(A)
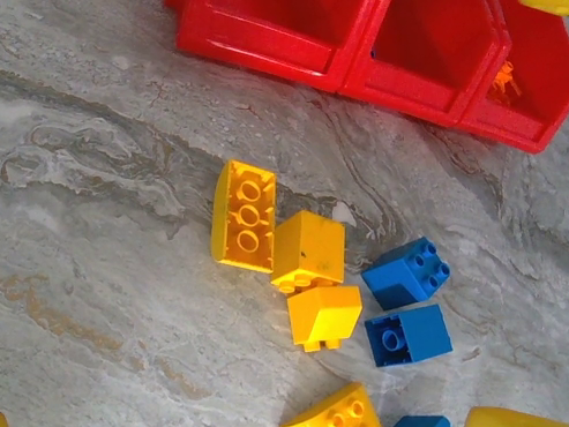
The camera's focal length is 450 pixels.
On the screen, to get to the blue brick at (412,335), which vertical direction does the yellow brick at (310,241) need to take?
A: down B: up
A

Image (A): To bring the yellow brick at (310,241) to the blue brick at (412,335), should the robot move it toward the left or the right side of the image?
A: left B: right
B

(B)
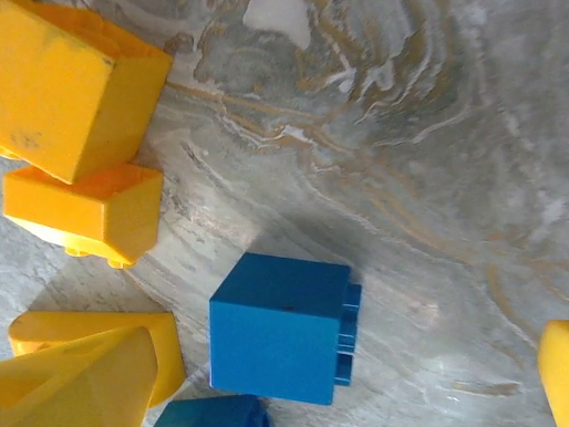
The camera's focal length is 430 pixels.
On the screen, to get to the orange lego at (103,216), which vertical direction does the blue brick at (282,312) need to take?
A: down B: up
B

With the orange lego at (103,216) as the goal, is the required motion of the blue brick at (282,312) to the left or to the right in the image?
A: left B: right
A

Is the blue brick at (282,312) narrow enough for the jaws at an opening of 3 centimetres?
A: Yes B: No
B

